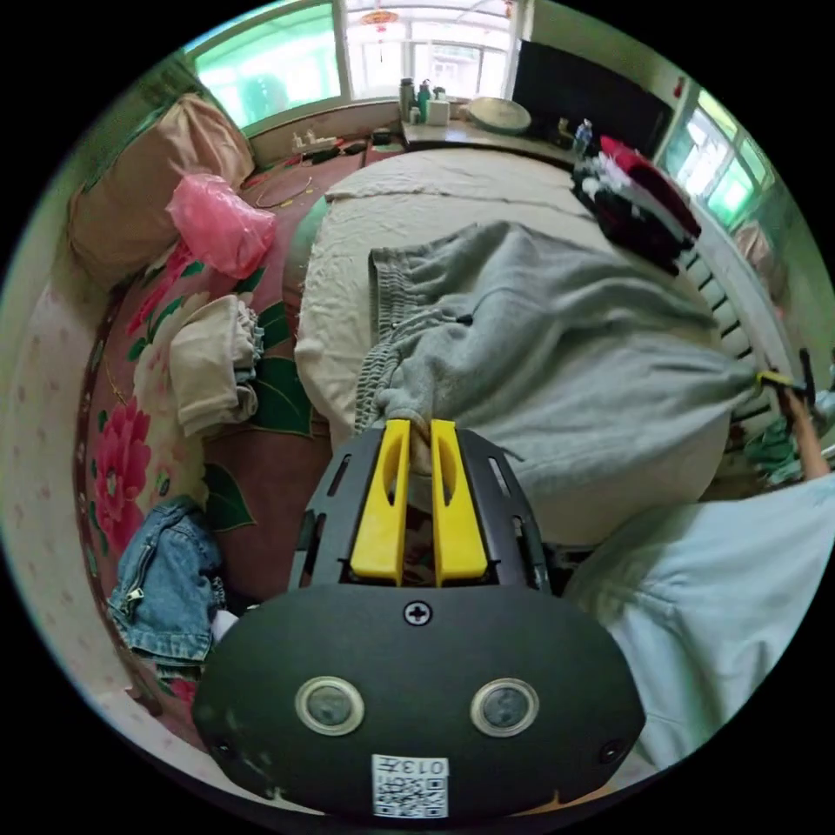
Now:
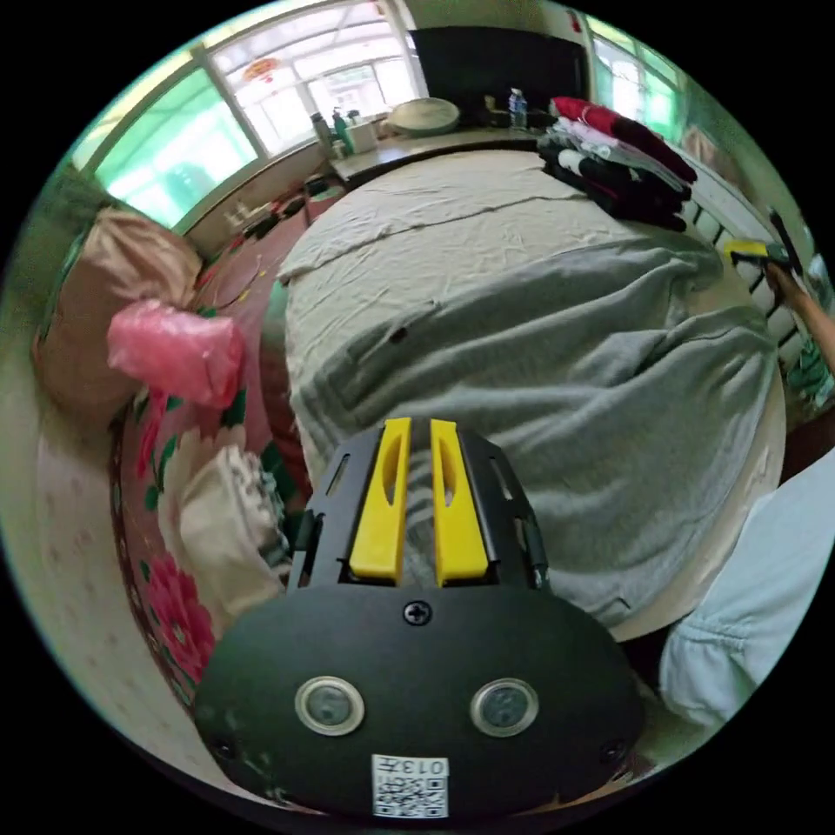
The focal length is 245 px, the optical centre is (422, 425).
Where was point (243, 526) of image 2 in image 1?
[230, 342]
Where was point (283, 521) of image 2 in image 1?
[258, 360]
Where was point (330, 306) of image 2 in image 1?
[358, 223]
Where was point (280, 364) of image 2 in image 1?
[304, 250]
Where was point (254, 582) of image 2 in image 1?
[218, 386]
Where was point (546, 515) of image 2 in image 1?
[450, 363]
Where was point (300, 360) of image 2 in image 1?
[322, 249]
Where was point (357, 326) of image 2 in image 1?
[371, 239]
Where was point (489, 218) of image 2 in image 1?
[500, 206]
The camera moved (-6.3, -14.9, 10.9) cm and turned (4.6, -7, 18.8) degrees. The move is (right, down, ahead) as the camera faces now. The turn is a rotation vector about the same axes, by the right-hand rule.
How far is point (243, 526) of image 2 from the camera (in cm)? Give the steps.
Match in image 1: (230, 342)
Lens distortion: too large to triangulate
Depth ≈ 27.2 cm
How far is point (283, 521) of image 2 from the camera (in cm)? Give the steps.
Match in image 1: (258, 360)
Lens distortion: too large to triangulate
Depth ≈ 36.1 cm
